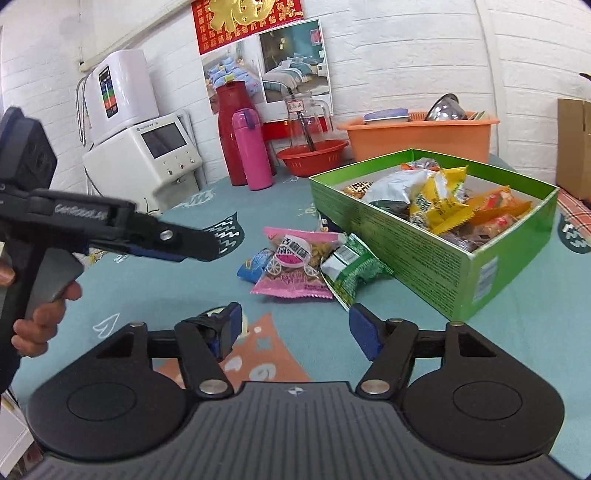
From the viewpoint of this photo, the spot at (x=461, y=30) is 42.4 cm away.
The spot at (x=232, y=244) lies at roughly 39.2 cm from the camera.
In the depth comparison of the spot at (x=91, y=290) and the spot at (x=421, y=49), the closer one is the spot at (x=91, y=290).
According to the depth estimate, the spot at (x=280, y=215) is 45.6 cm from the camera.
